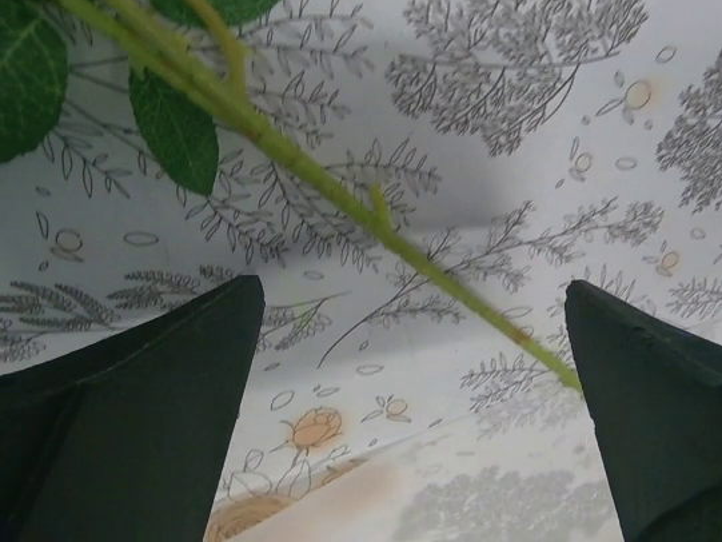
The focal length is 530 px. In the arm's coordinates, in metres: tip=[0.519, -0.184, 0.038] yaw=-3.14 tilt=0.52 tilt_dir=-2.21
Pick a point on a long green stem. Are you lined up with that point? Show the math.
Long green stem: at (196, 80)
Spot straight below the gripper: (396, 263)
Offset right in the image ≈ -0.048 m
Offset up in the image ≈ 0.060 m
Image right, in the arm's axes = (cos(yaw), sin(yaw)) = (cos(-3.14), sin(-3.14)) = (-1.000, -0.002)
Image up, in the arm's axes = (-sin(yaw), cos(yaw)) = (0.002, -1.000)
Move = offset right × image right + offset up × image up = -0.048 × (-1.000, -0.002) + 0.060 × (0.002, -1.000) = (0.048, -0.060) m
Target = tip + move = (0.519, -0.184) + (0.048, -0.060) = (0.567, -0.244) m
Length of the move = √(0.048² + (-0.060)²) = 0.077 m
Lined up (within 0.02 m)? 0.077 ≥ 0.02, so no
